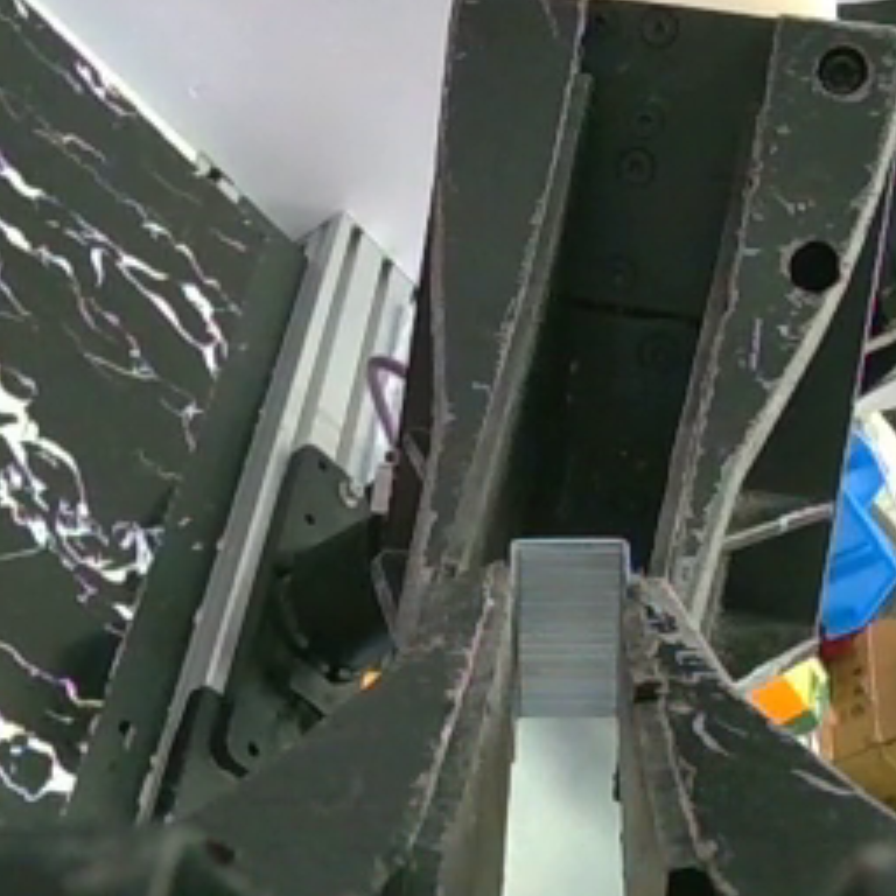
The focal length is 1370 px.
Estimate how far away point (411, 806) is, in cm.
8.3
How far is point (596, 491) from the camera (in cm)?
23.3
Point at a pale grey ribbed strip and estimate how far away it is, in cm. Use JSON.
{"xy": [572, 621], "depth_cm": 14.6}
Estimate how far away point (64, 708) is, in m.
0.524
